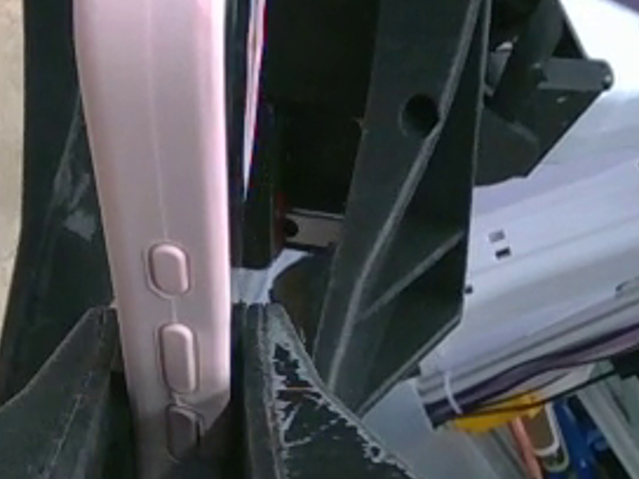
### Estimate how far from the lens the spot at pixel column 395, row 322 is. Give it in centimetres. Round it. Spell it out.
Twenty-five centimetres

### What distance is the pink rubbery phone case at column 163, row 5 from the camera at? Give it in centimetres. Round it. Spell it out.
Eight centimetres

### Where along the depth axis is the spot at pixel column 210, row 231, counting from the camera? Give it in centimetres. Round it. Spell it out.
Nine centimetres

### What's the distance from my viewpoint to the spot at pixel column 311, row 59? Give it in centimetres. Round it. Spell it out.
Twenty-four centimetres

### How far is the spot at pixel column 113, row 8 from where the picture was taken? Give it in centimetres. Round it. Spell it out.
Eight centimetres

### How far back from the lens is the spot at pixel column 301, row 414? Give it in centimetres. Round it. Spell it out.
Ten centimetres

